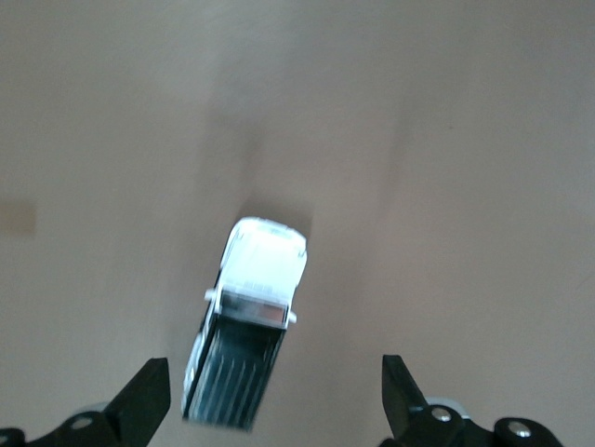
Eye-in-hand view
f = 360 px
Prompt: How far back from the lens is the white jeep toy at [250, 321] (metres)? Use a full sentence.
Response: From where the picture was taken, the white jeep toy at [250, 321] is about 0.209 m away.

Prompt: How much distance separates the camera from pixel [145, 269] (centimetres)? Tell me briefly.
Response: In camera coordinates, pixel [145, 269] has a depth of 23.9 cm.

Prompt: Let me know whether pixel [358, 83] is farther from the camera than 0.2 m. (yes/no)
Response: Yes

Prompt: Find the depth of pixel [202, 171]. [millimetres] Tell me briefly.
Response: Pixel [202, 171] appears at a camera distance of 232 mm.

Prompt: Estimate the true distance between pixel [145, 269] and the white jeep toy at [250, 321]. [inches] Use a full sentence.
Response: The distance separating pixel [145, 269] and the white jeep toy at [250, 321] is roughly 3.3 in.

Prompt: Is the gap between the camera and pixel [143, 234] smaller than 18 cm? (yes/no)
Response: No

